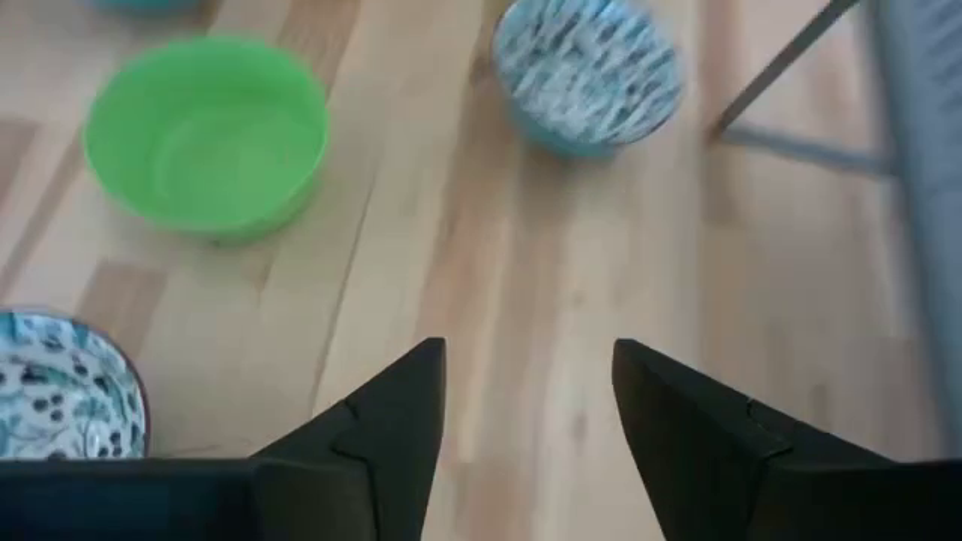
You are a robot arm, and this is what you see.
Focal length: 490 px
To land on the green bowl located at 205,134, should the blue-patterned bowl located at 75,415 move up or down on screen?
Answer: up
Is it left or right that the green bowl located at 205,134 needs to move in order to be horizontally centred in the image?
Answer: right
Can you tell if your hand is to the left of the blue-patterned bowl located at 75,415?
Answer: no
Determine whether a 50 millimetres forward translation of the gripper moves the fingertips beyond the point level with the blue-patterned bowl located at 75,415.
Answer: no
